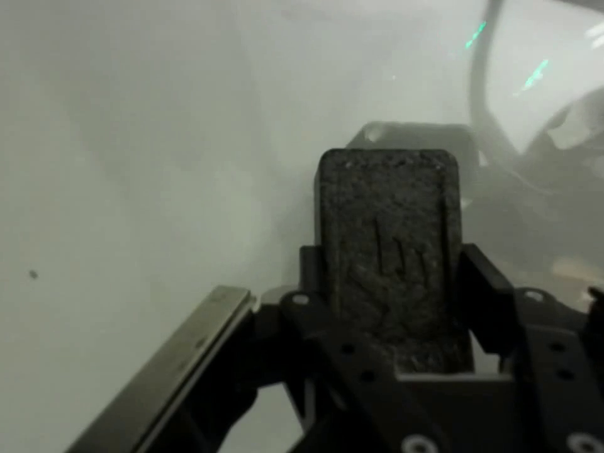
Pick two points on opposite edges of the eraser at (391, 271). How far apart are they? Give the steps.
Actual span ≈ 7.7 cm
Edge pixels: (382, 149), (399, 367)
Span in the image = √((399 - 382)² + (367 - 149)²) = 219 px
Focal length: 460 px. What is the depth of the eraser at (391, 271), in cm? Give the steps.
Distance from the camera = focal length × actual span / span in the image = 460 × 7.7 / 219 = 16.2 cm
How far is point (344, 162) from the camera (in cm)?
16.8
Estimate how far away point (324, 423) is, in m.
0.084
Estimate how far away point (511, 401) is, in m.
0.090
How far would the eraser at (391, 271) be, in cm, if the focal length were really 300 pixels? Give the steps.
Distance from the camera = focal length × actual span / span in the image = 300 × 7.7 / 219 = 10.5 cm
